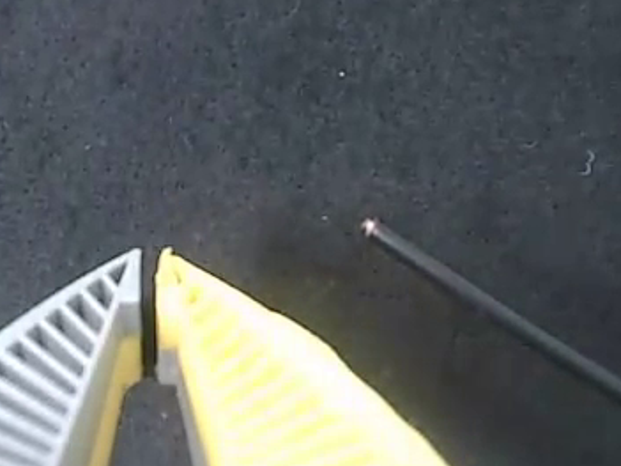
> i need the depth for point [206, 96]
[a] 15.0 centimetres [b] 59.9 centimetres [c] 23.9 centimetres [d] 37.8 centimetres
[a]
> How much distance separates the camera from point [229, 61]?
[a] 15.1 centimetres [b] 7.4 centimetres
[a]
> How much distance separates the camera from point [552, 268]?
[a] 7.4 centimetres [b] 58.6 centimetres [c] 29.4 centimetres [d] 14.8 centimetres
[d]
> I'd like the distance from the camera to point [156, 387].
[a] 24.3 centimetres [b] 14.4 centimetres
[b]
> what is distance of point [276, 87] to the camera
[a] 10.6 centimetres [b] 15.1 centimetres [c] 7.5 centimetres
[b]
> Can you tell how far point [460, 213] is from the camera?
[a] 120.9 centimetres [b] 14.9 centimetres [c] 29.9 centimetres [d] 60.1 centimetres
[b]
